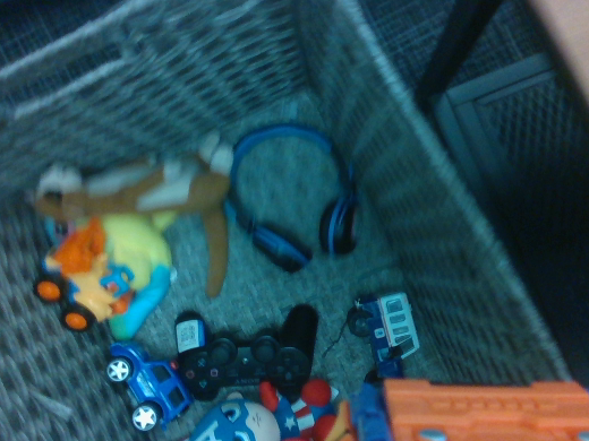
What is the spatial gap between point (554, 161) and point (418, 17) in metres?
0.276

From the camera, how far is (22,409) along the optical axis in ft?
1.262

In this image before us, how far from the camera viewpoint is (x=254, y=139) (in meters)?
0.502

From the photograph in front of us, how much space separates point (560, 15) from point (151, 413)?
358 millimetres

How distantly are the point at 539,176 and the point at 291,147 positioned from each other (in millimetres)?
323

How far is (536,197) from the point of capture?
27.78 inches

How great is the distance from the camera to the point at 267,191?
51.0 cm

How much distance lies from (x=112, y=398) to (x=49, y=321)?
7.3 cm

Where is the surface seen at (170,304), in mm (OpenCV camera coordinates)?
(-92, 63, 510)

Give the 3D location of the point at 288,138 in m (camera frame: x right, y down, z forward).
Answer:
(-0.005, -0.061, 0.511)

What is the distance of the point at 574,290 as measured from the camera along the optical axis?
666mm

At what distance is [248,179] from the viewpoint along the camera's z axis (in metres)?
0.510

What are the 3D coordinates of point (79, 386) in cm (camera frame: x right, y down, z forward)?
(-13.8, 10.7, 44.7)

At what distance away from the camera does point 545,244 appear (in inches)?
27.66

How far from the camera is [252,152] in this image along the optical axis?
1.680ft

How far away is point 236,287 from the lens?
0.512 m
